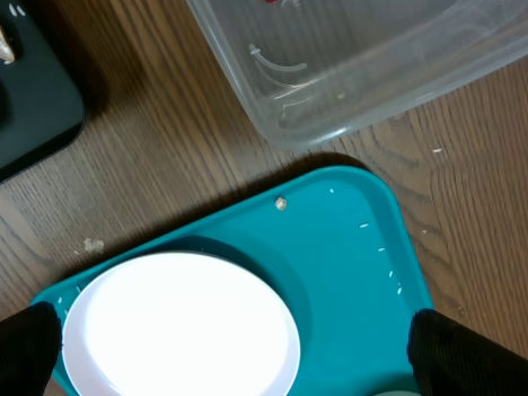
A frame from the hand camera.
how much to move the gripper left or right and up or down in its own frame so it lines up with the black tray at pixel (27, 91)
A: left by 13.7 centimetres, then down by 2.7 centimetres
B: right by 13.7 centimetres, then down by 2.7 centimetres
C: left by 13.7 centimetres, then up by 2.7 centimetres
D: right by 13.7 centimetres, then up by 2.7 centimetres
C

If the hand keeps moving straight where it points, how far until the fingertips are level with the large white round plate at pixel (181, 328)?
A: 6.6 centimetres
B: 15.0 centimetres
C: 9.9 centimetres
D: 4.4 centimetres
B

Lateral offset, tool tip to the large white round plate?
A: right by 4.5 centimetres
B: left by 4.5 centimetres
B

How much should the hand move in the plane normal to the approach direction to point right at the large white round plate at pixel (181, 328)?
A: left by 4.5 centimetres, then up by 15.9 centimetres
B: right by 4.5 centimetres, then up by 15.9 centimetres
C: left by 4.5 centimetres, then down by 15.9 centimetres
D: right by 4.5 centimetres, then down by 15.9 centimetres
C

